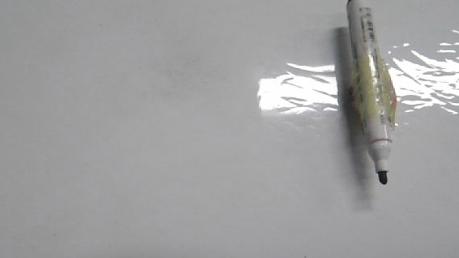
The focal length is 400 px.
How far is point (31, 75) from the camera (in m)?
0.272
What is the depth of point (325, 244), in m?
0.243
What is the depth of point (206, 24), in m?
0.284
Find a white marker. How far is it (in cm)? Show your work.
Pixel: (374, 92)
Edge pixels: (354, 95), (392, 85)
Apparent size = sqrt((392 - 354)^2 + (95 - 85)^2) = 39 px
Physical size ≈ 2.4 cm
Depth = focal length * physical size / apparent size = 400 * 2.4 / 39 = 24.6 cm
